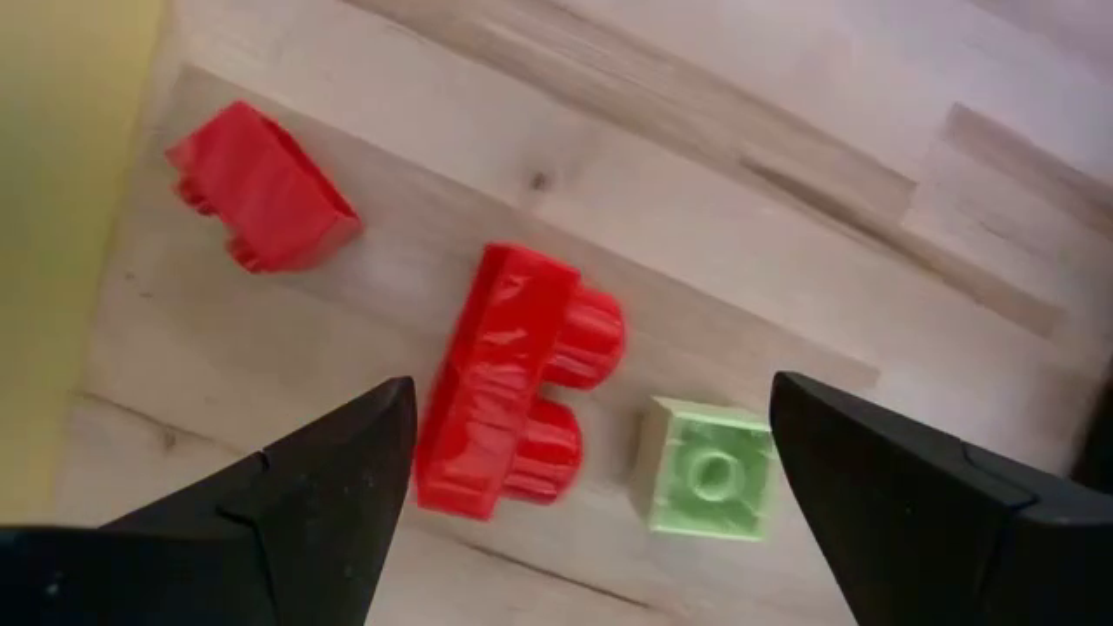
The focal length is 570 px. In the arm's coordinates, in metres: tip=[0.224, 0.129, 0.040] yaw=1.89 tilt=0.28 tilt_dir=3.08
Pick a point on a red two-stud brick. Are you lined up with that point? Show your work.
Red two-stud brick: at (513, 409)
Where the gripper would land: (582, 372)
Error right in the image ≈ -0.017 m
Error up in the image ≈ -0.007 m
Image right, in the arm's axes = (cos(yaw), sin(yaw)) = (cos(1.89), sin(1.89)) = (-0.314, 0.949)
Image up, in the arm's axes = (-sin(yaw), cos(yaw)) = (-0.949, -0.314)
Move = error right × image right + error up × image up = -0.017 × (-0.314, 0.949) + (-0.007) × (-0.949, -0.314) = (0.012, -0.014) m
Target = tip + move = (0.224, 0.129) + (0.012, -0.014) = (0.236, 0.115) m
Distance to move = √(0.012² + (-0.014)²) = 0.018 m
Lined up (within 0.02 m)? 0.018 < 0.02, so yes
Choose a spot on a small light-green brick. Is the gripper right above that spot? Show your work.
Small light-green brick: at (712, 468)
Where the gripper would land: (582, 372)
Error right in the image ≈ 0.036 m
Error up in the image ≈ -0.029 m
Image right, in the arm's axes = (cos(yaw), sin(yaw)) = (cos(1.89), sin(1.89)) = (-0.314, 0.949)
Image up, in the arm's axes = (-sin(yaw), cos(yaw)) = (-0.949, -0.314)
Move = error right × image right + error up × image up = 0.036 × (-0.314, 0.949) + (-0.029) × (-0.949, -0.314) = (0.016, 0.043) m
Target = tip + move = (0.224, 0.129) + (0.016, 0.043) = (0.240, 0.172) m
Distance to move = √(0.016² + 0.043²) = 0.046 m
Lined up (within 0.02 m)? 0.046 ≥ 0.02, so no
